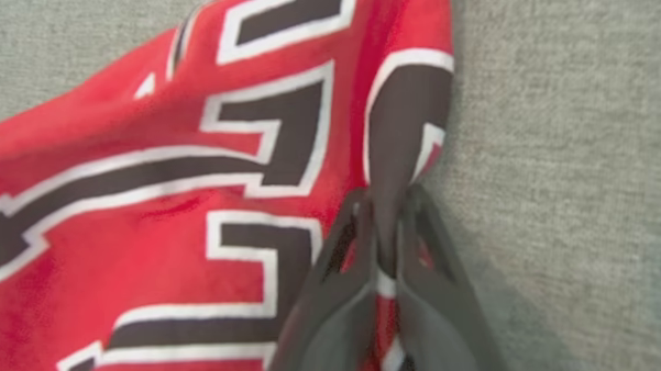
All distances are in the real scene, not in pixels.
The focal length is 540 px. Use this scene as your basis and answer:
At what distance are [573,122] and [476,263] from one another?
0.029 metres

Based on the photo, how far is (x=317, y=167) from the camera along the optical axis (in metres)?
0.103

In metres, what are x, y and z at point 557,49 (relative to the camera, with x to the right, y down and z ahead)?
(0.038, -0.023, 0.087)

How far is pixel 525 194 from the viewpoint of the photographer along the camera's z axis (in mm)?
89

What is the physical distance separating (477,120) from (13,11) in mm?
150

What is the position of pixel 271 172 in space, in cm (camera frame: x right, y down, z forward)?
(-1.2, -0.2, 10.6)

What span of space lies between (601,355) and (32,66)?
0.163 meters

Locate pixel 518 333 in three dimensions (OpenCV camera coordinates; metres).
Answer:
(0.031, 0.024, 0.088)

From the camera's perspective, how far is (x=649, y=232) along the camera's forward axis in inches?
3.10

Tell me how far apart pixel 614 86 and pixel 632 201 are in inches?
0.72

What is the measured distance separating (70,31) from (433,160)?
4.55 inches

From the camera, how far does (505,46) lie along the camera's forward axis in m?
0.091

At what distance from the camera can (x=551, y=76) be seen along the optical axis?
87mm

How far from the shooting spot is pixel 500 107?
0.091m

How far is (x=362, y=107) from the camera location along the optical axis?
0.100m

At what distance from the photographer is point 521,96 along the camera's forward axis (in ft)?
0.293

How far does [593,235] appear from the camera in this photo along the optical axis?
0.083 metres
